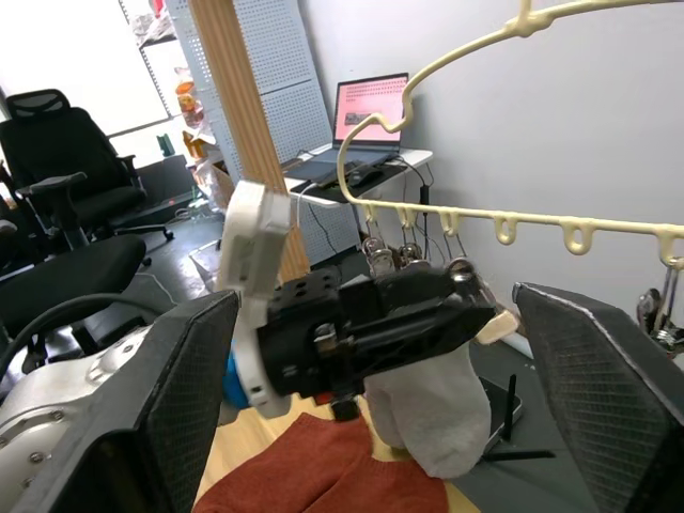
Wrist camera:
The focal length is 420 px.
[request] Which one is less deep in the scene, the surface at (252,239) or the surface at (238,133)?
[reply] surface at (252,239)
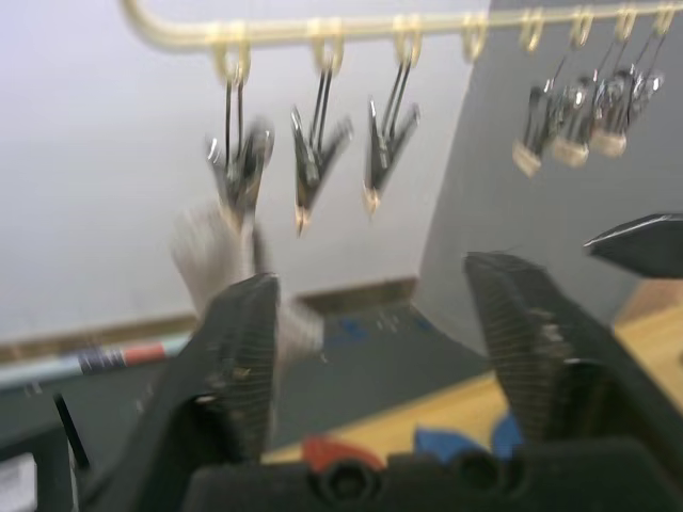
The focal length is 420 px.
[request] Which one is less deep in the scene, the surface at (656,244) or the surface at (604,383)?
[reply] surface at (604,383)
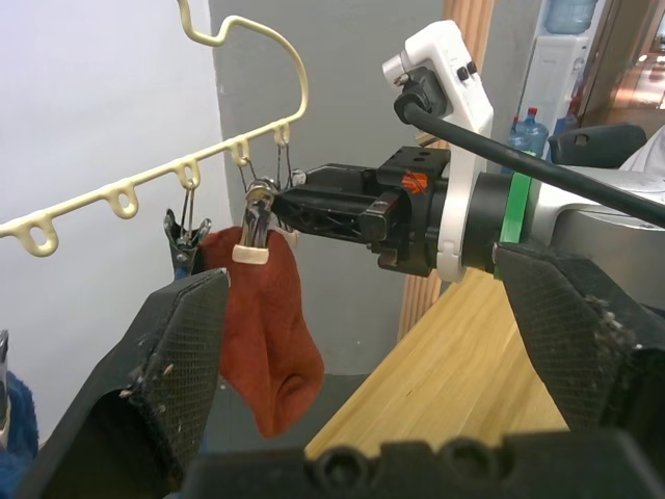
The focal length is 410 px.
[request] Which one is less deep in the scene, the surface at (218,329) or the surface at (639,312)?
[reply] surface at (639,312)
